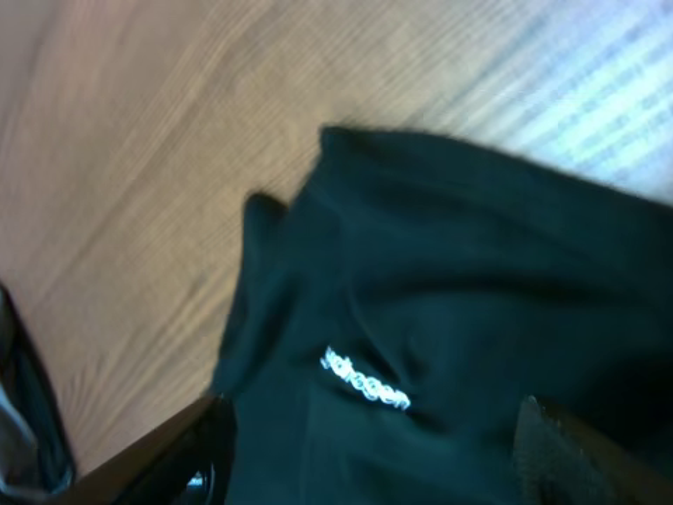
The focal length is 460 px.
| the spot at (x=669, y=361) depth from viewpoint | 156 mm |
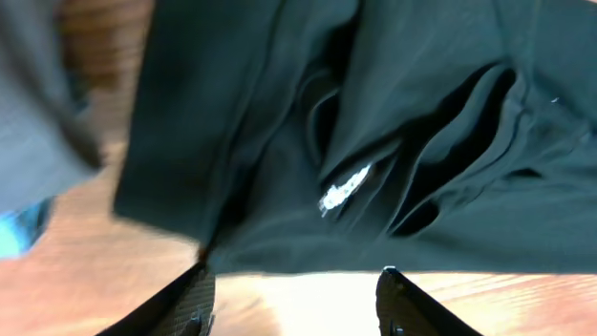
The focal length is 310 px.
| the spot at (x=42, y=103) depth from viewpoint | 100 mm |
